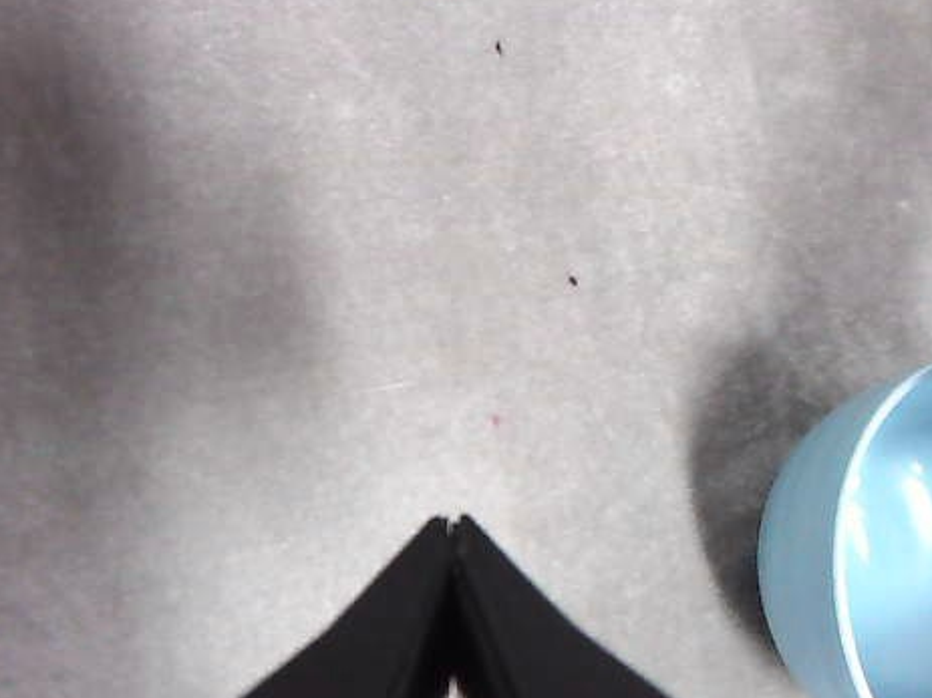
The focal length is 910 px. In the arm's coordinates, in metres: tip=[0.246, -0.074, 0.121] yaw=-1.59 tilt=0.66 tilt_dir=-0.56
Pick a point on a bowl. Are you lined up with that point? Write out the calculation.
Bowl: pixel (930, 560)
Where the gripper would land if lowered vertically: (285, 565)
Error right in the picture ≈ 0.224 m
Error up in the picture ≈ -0.001 m
Picture right, in the arm's axes = (cos(yaw), sin(yaw)) = (cos(-1.59), sin(-1.59)) = (-0.019, -1.000)
Picture up, in the arm's axes = (-sin(yaw), cos(yaw)) = (1.000, -0.019)
Move = error right × picture right + error up × picture up = 0.224 × (-0.019, -1.000) + (-0.001) × (1.000, -0.019) = (-0.005, -0.224) m
Goal = tip + move = (0.246, -0.074) + (-0.005, -0.224) = (0.241, -0.298) m
Distance to move = √((-0.005)² + (-0.224)²) = 0.224 m
Lined up (within 0.02 m)? 0.224 ≥ 0.02, so no
